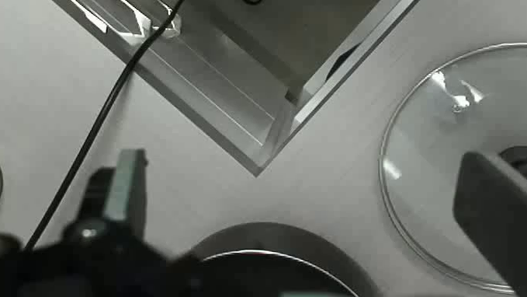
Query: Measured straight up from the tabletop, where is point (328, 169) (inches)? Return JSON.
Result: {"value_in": 0.0}
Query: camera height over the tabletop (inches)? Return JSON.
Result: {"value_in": 24.0}
